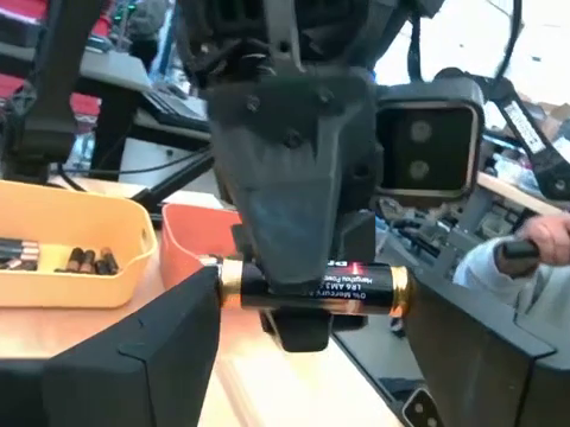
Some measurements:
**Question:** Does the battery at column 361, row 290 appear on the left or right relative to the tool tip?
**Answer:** right

